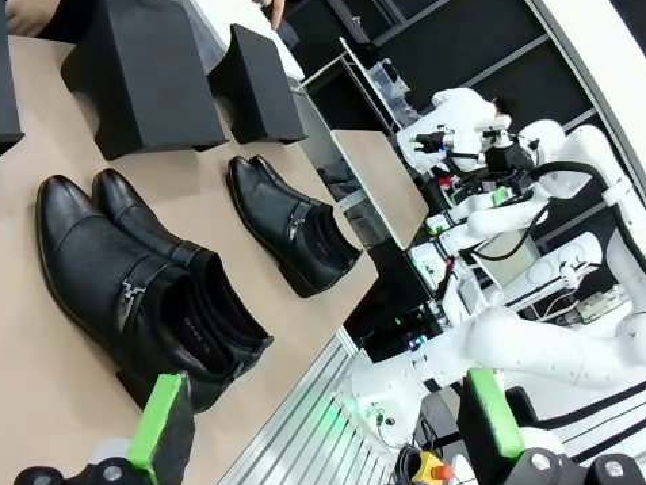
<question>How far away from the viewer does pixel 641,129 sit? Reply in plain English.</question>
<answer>The range from the camera to pixel 641,129 is 338.1 cm.</answer>
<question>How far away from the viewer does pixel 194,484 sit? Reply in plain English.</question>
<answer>The range from the camera to pixel 194,484 is 43.2 cm.</answer>
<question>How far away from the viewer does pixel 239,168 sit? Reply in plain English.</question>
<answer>The range from the camera to pixel 239,168 is 80.6 cm.</answer>
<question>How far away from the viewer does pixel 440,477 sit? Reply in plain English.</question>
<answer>The range from the camera to pixel 440,477 is 102.6 cm.</answer>
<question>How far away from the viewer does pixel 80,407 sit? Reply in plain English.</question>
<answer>The range from the camera to pixel 80,407 is 37.7 cm.</answer>
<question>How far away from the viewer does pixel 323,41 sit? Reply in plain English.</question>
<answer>The range from the camera to pixel 323,41 is 440.8 cm.</answer>
